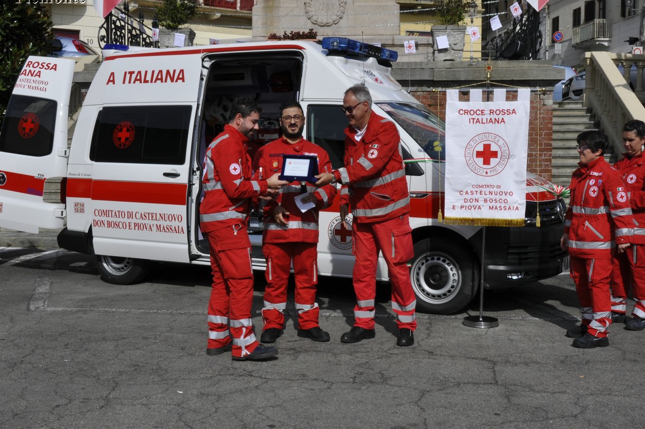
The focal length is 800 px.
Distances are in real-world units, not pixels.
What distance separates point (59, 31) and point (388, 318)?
2659cm

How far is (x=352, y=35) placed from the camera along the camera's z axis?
59.8 feet

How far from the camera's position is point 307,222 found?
6308 millimetres

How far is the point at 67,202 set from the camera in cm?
903

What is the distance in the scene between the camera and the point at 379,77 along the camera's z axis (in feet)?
27.2

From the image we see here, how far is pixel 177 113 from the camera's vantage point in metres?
8.26

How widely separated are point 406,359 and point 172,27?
22.7 metres

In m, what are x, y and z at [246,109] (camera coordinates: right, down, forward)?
(-0.56, -0.77, 5.93)

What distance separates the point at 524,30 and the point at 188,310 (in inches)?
447

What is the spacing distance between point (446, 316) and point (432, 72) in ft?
25.9

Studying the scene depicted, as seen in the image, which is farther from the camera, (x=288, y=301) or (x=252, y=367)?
(x=288, y=301)

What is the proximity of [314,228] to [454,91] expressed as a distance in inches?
65.1

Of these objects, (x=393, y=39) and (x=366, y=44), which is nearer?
(x=366, y=44)

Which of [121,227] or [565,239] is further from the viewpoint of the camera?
[121,227]

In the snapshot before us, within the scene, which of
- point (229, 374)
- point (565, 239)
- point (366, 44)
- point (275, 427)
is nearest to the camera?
point (275, 427)

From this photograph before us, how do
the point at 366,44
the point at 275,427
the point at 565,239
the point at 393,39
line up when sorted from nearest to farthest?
1. the point at 275,427
2. the point at 565,239
3. the point at 366,44
4. the point at 393,39

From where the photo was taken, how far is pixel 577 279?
6.56 meters

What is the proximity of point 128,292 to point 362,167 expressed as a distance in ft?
11.7

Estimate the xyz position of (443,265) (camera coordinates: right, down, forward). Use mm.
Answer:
(1103, 463, 7289)

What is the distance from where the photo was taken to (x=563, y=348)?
6281 mm

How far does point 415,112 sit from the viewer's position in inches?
310

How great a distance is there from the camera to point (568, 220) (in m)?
6.61

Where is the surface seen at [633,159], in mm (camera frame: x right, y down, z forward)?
(2743, -482, 7058)
